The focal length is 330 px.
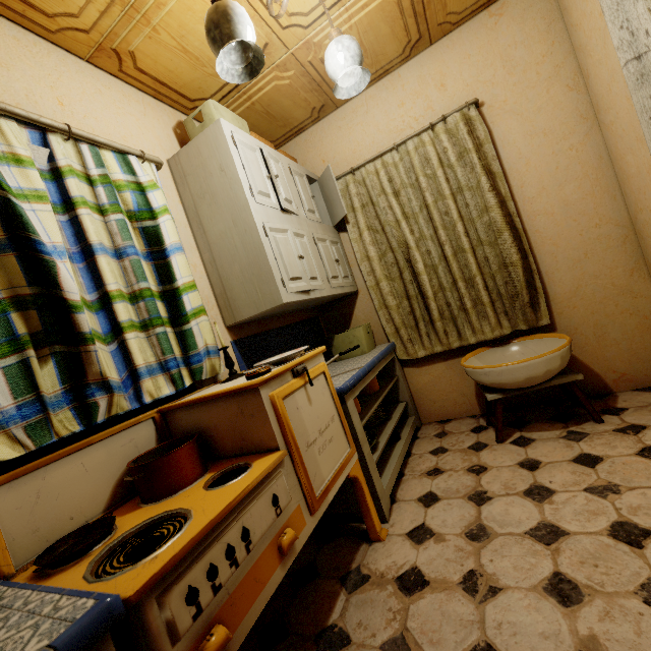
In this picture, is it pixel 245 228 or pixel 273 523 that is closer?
pixel 273 523

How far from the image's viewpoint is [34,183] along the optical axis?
4.13ft

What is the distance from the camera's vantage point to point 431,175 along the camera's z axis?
257 cm

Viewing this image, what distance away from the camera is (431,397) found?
115 inches

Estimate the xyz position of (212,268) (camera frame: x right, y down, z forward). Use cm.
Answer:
(-71, -36, 204)

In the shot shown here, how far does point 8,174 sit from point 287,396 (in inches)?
52.9

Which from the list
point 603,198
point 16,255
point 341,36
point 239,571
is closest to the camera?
point 239,571

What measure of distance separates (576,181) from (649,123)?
0.70m

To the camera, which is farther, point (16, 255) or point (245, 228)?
point (245, 228)

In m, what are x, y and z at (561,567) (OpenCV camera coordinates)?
(0.90, 0.92, 1.24)

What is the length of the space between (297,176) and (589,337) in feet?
8.24

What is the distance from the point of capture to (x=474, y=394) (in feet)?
9.10

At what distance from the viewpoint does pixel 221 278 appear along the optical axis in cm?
202

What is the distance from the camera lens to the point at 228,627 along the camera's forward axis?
0.85 meters

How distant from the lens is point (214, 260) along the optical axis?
6.65ft

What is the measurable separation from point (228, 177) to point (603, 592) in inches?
96.5

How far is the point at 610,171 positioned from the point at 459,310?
4.34 ft

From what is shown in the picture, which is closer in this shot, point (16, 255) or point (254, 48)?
point (16, 255)

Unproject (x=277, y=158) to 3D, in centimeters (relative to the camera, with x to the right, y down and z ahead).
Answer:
(-34, -119, 231)

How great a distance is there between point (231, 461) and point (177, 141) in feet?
6.86

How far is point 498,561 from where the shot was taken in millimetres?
1350

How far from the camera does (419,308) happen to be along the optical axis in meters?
2.80

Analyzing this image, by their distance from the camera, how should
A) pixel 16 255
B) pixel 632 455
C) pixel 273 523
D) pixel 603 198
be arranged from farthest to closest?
pixel 603 198, pixel 632 455, pixel 16 255, pixel 273 523
